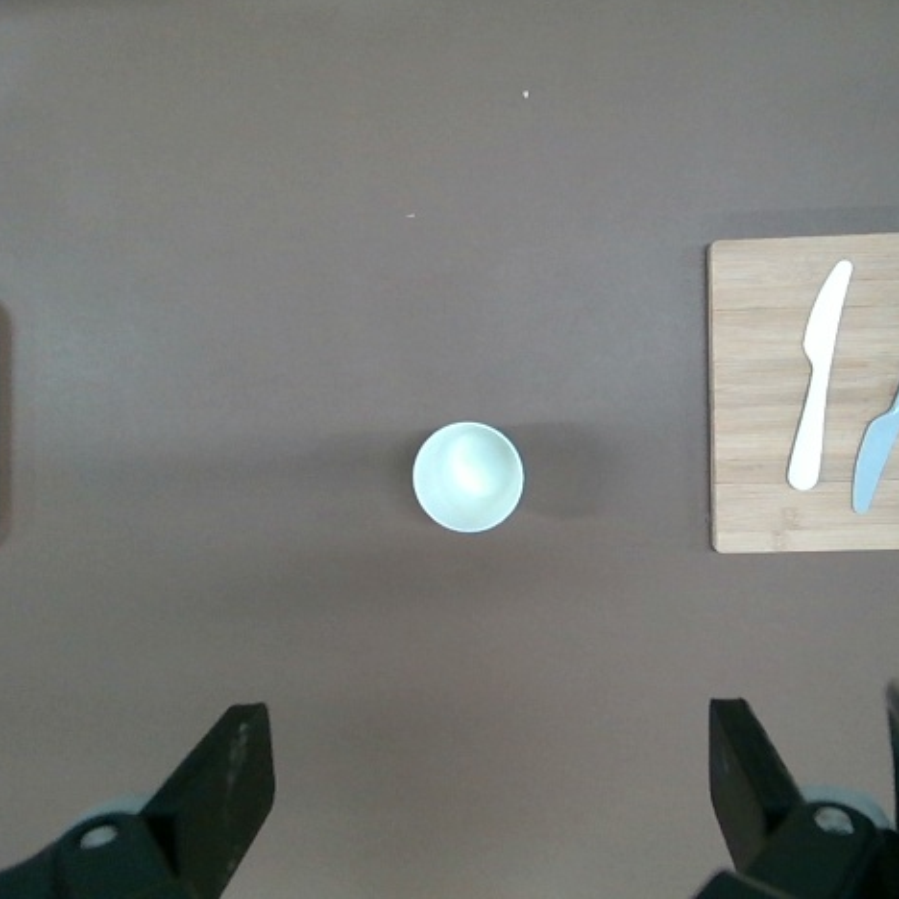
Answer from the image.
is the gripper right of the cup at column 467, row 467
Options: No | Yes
Yes
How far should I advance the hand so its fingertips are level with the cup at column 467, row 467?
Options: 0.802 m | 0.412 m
0.412 m
